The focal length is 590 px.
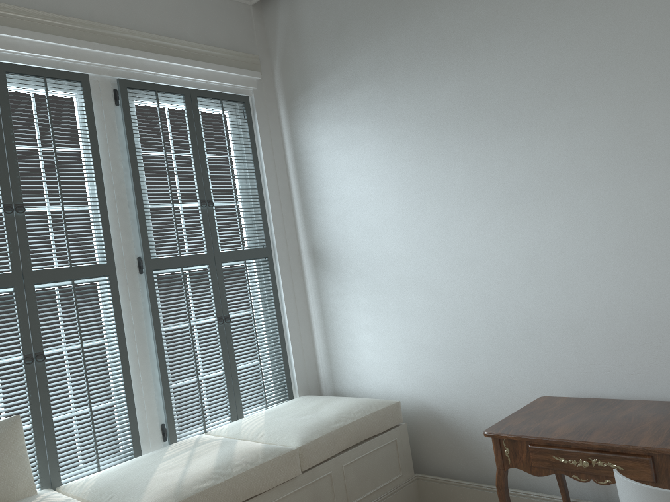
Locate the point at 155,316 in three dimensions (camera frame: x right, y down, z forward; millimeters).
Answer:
(-933, 341, 3045)

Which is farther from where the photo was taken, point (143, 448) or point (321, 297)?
point (321, 297)

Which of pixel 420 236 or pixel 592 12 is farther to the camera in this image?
pixel 420 236

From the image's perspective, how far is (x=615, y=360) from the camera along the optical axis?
8.29 ft

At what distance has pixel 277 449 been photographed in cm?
258

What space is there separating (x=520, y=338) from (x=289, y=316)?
1.49 meters

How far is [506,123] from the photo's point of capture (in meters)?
2.78

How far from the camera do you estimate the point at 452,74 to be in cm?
296

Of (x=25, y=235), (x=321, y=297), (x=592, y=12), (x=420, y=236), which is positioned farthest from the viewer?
(x=321, y=297)

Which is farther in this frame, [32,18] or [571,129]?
[32,18]

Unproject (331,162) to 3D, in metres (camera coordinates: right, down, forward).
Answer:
(-0.02, -0.54, 3.58)

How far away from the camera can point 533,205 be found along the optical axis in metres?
2.72

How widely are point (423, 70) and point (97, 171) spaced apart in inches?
68.7

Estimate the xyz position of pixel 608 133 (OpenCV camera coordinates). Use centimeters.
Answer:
(115, -50, 247)

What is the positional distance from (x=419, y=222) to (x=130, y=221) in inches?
60.4

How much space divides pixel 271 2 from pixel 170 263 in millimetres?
1885

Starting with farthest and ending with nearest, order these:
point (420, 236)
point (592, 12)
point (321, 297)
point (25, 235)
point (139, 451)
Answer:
point (321, 297)
point (420, 236)
point (139, 451)
point (25, 235)
point (592, 12)

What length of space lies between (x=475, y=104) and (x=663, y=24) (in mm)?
855

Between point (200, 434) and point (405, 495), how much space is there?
44.8 inches

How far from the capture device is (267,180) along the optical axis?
12.3 feet

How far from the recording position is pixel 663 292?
93.6 inches

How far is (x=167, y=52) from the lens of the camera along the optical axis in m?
3.33

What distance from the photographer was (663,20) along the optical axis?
90.4 inches
